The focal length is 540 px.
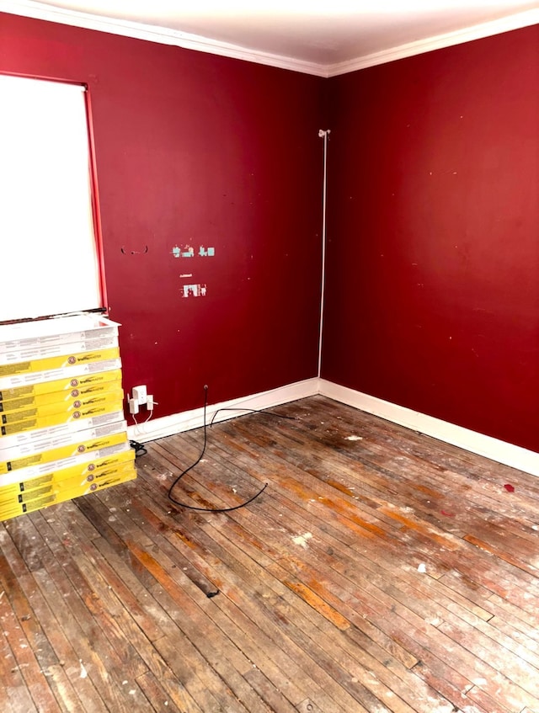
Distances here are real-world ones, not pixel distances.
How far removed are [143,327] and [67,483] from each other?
1.10 metres

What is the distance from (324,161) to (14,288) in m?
2.56

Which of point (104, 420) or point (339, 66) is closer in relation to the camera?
point (104, 420)

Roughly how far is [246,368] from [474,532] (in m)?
2.06

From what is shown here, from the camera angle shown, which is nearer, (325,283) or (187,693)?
(187,693)

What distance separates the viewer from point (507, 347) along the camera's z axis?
3.33 m

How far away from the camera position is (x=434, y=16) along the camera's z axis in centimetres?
296

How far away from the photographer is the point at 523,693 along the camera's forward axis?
72.3 inches

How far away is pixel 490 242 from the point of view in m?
3.30

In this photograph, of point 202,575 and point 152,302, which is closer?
point 202,575

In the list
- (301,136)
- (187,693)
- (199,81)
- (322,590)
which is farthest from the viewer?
(301,136)

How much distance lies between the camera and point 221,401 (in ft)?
13.4

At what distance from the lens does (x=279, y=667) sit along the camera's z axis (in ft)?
6.34

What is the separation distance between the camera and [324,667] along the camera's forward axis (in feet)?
6.33

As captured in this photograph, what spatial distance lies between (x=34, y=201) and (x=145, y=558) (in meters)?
2.02

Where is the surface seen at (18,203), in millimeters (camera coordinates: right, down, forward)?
(-1385, -844, 2963)

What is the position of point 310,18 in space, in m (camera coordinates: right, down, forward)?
(0.23, -1.87, 2.97)

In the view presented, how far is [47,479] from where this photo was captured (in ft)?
9.50

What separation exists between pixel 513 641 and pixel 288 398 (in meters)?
2.70

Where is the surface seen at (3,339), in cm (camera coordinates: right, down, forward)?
(-130, -8, 264)

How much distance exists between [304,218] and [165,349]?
1.56 metres

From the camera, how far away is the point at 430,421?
3846 mm

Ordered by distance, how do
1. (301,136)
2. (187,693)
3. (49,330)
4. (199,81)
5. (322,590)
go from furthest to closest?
(301,136), (199,81), (49,330), (322,590), (187,693)
